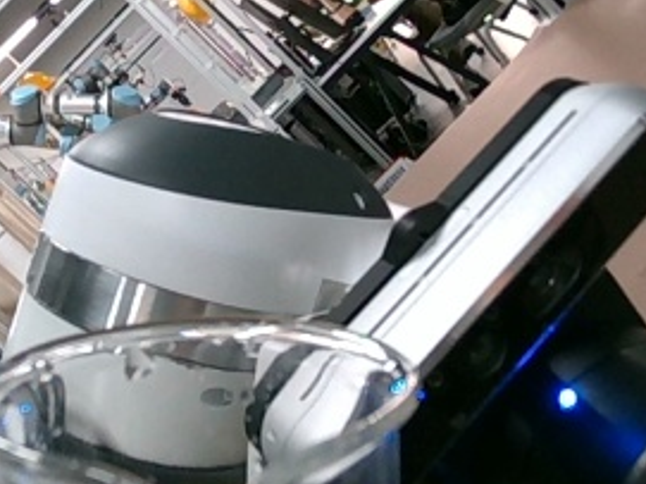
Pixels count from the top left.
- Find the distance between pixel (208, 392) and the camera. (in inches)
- 4.9 in
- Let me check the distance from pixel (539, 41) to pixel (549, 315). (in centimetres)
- 118.2 cm
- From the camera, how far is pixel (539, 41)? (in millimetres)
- 1290 mm
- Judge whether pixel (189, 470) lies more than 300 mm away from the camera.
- no
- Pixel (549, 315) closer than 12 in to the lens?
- yes
